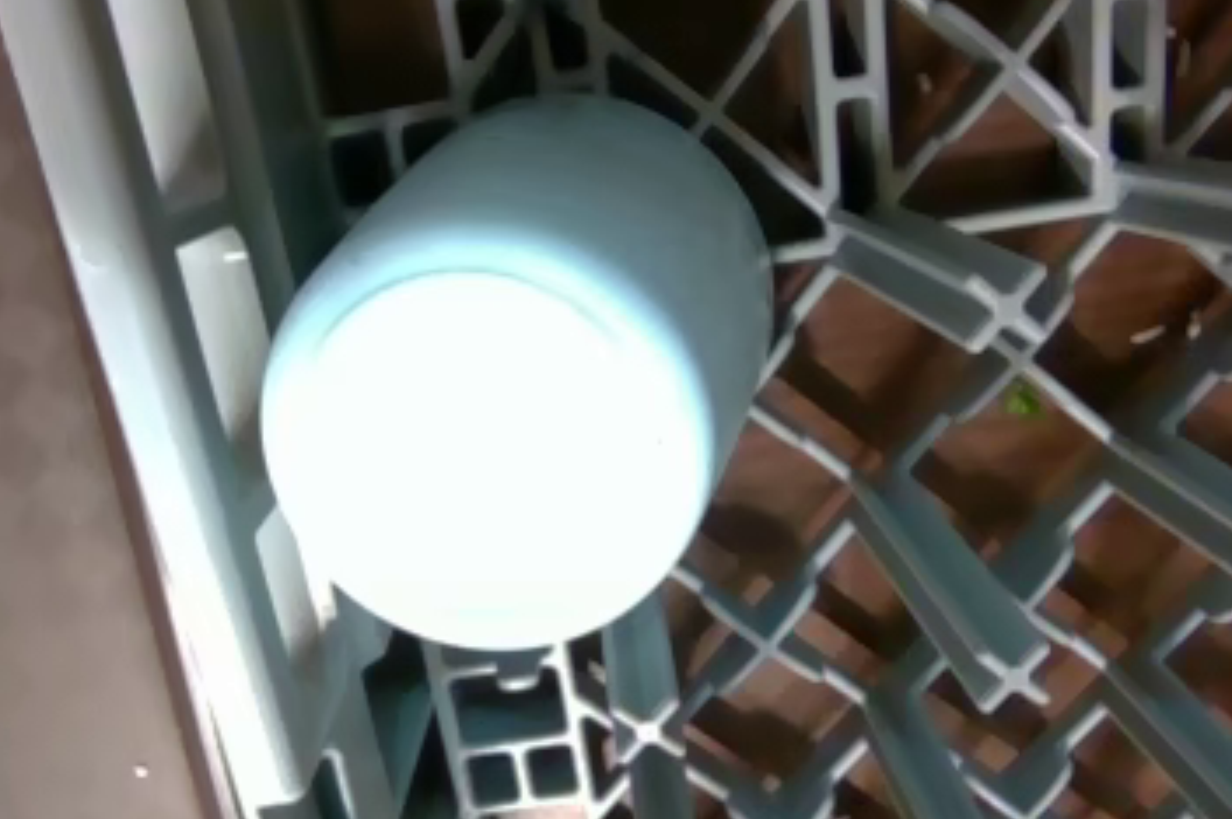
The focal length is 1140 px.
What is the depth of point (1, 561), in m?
0.25
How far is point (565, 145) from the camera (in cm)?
16.6
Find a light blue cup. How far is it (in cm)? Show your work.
Position in the image: (498, 365)
Edges: (321, 268), (721, 468)
Apparent size = sqrt((721 - 321)^2 + (468 - 268)^2) = 447 px
Physical size ≈ 5.3 cm
Distance from the camera = focal length * physical size / apparent size = 1140 * 5.3 / 447 = 13.5 cm
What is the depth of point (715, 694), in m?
0.25
